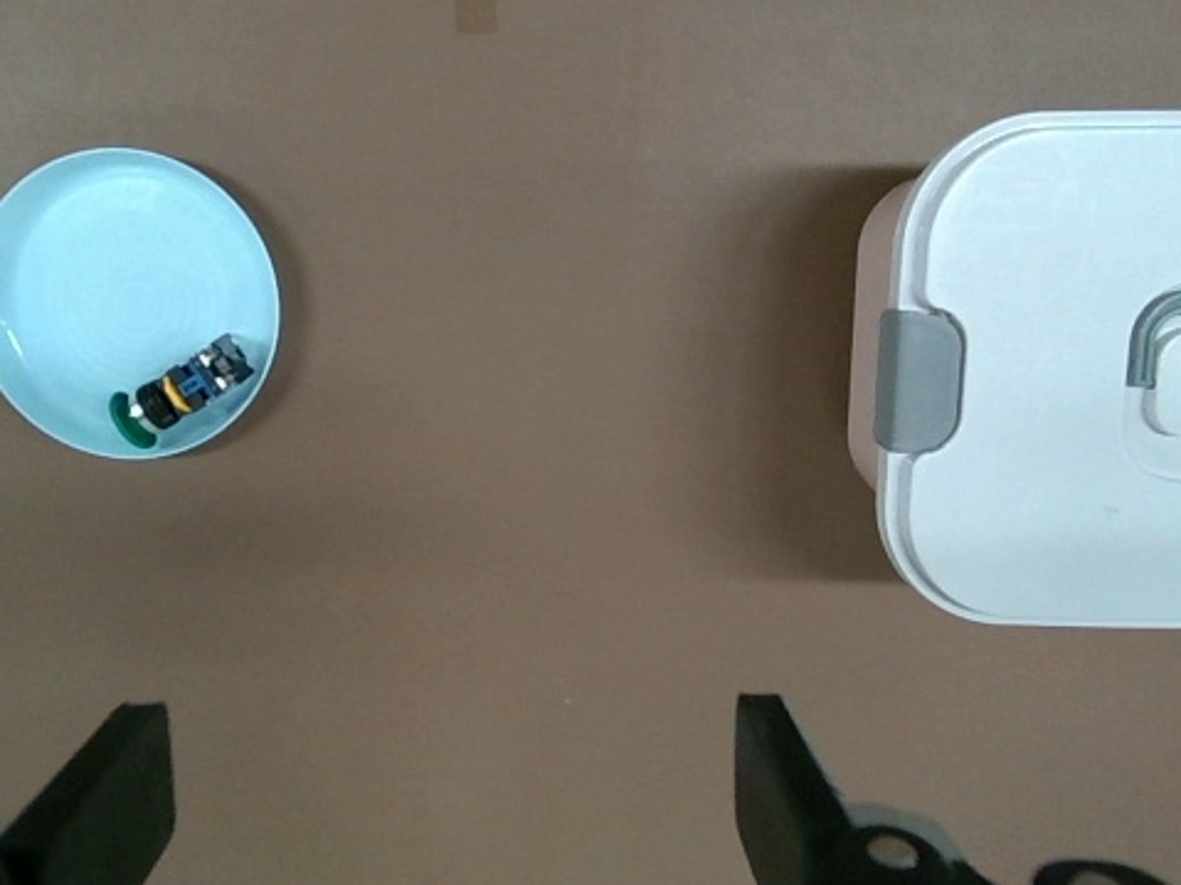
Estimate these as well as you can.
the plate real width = 186 millimeters.
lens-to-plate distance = 577 millimeters.
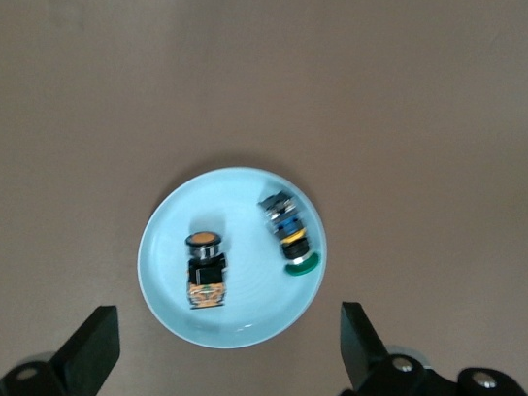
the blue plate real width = 184 millimeters.
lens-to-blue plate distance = 399 millimeters.
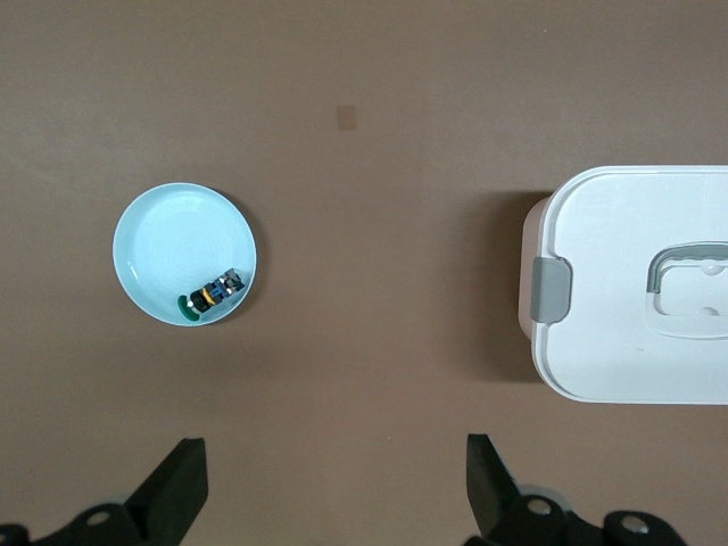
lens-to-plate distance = 578 millimeters.
